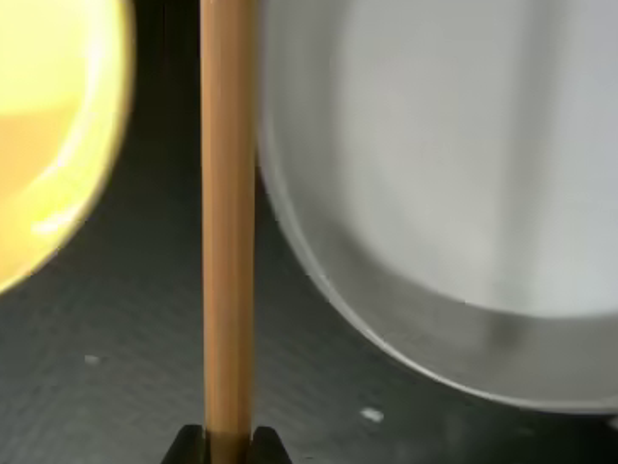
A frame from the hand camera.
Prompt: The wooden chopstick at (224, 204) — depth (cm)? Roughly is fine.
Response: 8 cm

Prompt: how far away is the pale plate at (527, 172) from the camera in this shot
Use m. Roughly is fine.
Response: 0.17 m

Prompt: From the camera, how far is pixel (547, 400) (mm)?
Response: 166 mm

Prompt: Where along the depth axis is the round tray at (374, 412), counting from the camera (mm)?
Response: 186 mm

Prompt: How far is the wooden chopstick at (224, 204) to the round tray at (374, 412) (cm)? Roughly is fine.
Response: 13 cm

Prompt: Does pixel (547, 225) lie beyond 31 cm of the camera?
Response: No

